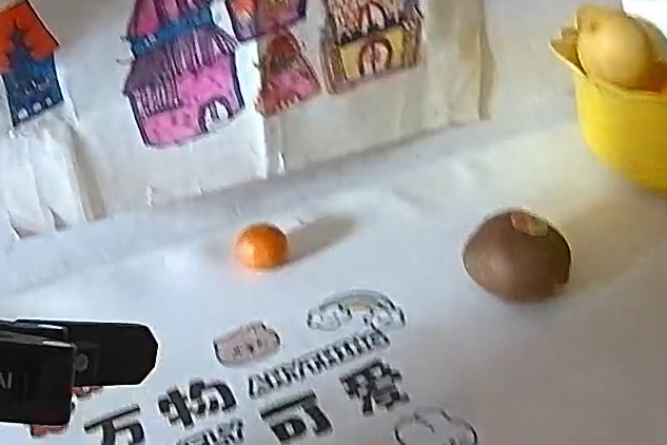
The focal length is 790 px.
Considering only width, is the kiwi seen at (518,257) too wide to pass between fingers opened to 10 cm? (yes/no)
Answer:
No.
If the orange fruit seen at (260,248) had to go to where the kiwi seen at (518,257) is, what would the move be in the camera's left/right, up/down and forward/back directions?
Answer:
15.8 cm right, then 0.9 cm down, then 5.9 cm back.
